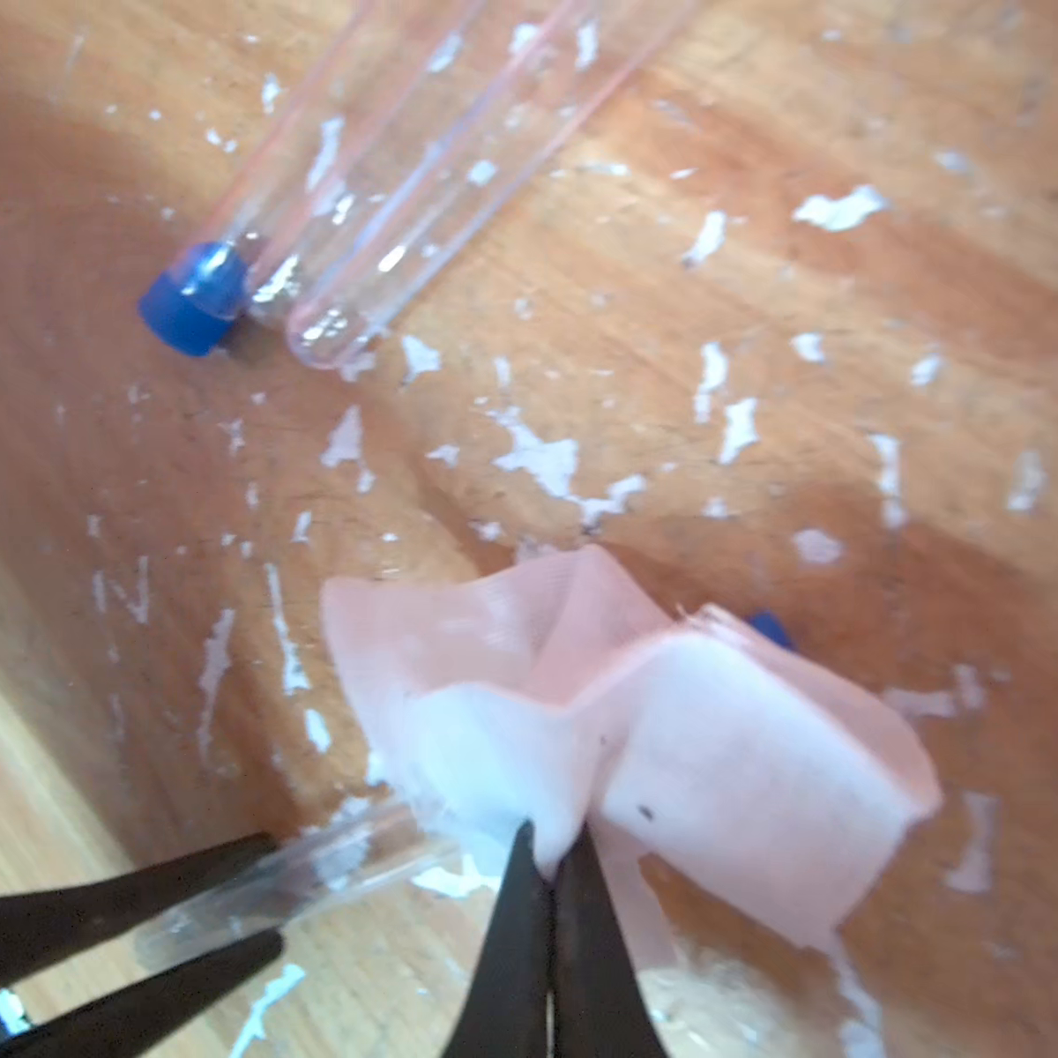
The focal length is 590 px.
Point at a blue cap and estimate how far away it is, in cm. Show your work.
Position in the image: (187, 306)
Edge pixels: (161, 339), (237, 257)
Size in pixels = sqrt((237 - 161)**2 + (339 - 257)**2) = 112 px
True size ~ 2.3 cm
Distance from the camera = focal length * true size / size in pixels = 590 * 2.3 / 112 = 12.1 cm
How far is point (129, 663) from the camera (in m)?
0.153
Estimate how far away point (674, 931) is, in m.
0.106
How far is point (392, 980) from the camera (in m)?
0.127
